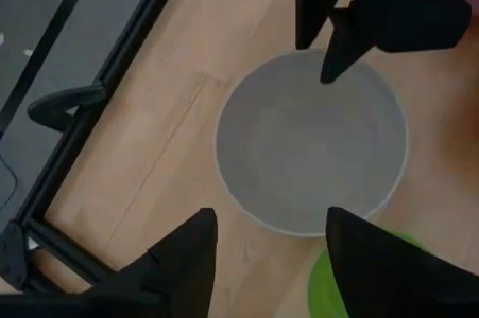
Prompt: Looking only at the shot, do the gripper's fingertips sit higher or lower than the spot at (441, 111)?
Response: lower

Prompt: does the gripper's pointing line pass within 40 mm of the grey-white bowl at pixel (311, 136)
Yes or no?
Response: no

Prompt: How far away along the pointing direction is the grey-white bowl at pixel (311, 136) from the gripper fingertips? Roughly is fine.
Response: about 266 mm

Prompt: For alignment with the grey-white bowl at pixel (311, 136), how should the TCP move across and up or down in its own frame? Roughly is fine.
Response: 62 mm right; 43 mm down

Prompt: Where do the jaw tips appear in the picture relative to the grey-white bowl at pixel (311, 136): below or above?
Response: below

